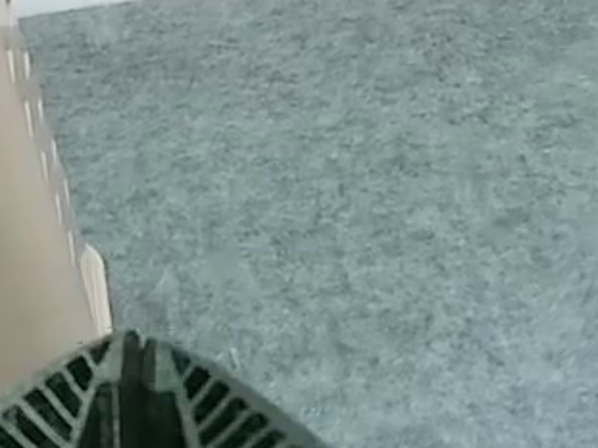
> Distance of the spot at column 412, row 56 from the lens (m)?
0.392 m.
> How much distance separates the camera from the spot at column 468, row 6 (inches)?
16.5 in.
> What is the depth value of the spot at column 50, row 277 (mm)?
236 mm.
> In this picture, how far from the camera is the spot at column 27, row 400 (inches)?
4.4 in.
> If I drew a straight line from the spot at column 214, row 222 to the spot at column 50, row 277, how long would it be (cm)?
9.4 cm.
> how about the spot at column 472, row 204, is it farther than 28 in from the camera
No.
